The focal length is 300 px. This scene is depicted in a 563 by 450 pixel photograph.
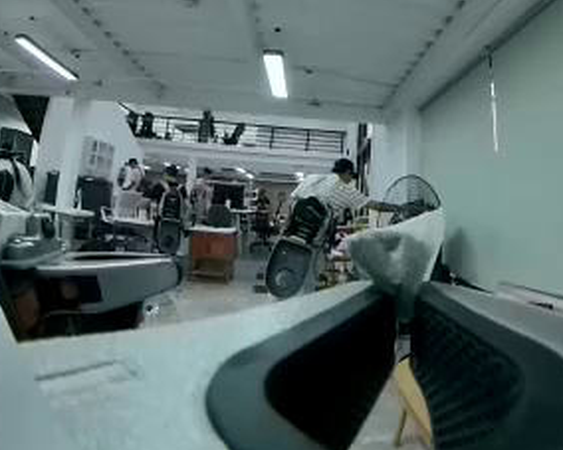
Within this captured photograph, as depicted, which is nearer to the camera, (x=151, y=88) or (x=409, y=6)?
(x=409, y=6)

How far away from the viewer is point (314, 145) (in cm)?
618.8

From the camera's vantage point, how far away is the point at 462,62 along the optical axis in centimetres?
214.2

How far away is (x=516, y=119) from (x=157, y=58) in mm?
4129

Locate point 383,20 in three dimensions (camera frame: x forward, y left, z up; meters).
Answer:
(2.196, -0.800, 1.822)

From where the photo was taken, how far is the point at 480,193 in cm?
220.2

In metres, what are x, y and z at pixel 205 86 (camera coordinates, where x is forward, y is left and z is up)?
(4.442, 1.249, 1.970)

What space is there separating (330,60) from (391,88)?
1071 millimetres

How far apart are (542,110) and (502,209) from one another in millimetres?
859

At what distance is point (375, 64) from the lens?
3083mm

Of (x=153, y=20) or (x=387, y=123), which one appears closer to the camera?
(x=153, y=20)

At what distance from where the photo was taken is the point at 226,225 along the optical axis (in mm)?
5274

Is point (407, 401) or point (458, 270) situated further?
point (458, 270)

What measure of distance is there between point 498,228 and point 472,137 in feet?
2.952

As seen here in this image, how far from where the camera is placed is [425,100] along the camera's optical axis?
3.190 m

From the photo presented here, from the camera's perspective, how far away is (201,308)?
11.868 feet

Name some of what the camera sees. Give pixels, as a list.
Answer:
- tea bag (391, 246)

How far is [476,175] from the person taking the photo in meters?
2.234
